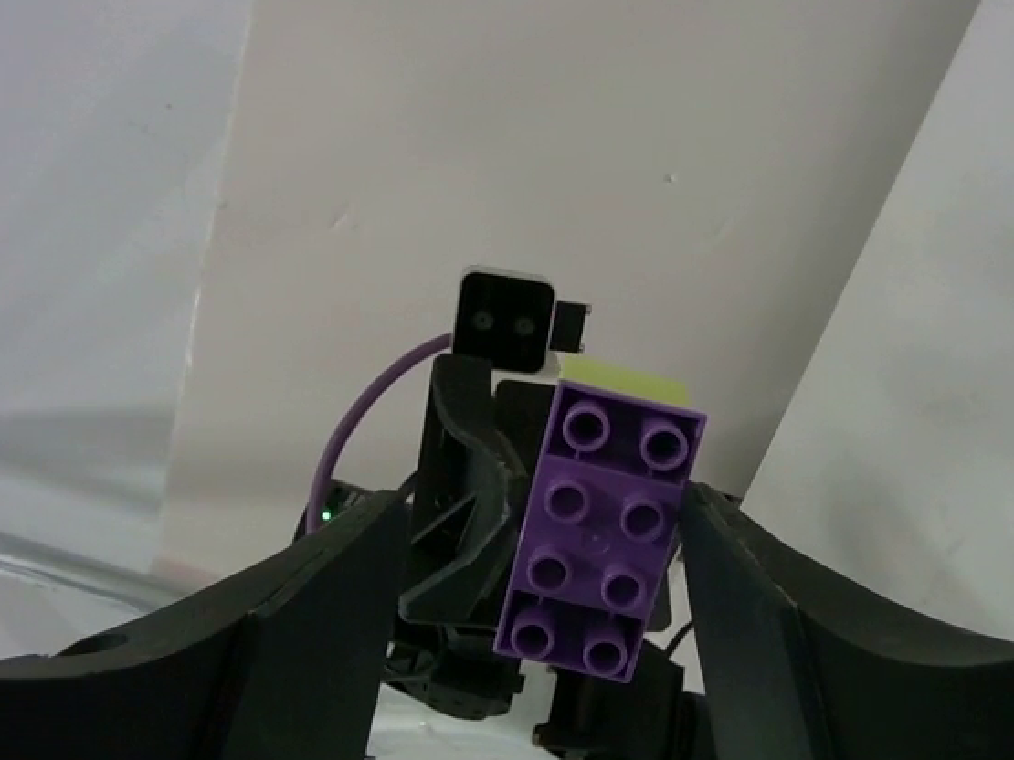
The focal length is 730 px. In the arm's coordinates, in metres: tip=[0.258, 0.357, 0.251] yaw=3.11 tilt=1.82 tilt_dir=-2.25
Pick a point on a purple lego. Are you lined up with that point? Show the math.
Purple lego: at (614, 453)
Going straight down, the gripper lands at: (558, 504)
Offset right in the picture ≈ 0.014 m
Offset up in the picture ≈ 0.003 m
Picture right, in the arm's axes = (cos(yaw), sin(yaw)) = (cos(3.11), sin(3.11)) = (-1.000, 0.032)
Picture up, in the arm's axes = (-sin(yaw), cos(yaw)) = (-0.032, -1.000)
Move = offset right × picture right + offset up × picture up = 0.014 × (-1.000, 0.032) + 0.003 × (-0.032, -1.000) = (-0.014, -0.003) m
Goal = tip + move = (0.258, 0.357) + (-0.014, -0.003) = (0.244, 0.354) m
Length of the move = √((-0.014)² + (-0.003)²) = 0.014 m
Lined up (within 0.02 m)? 0.014 < 0.02, so yes
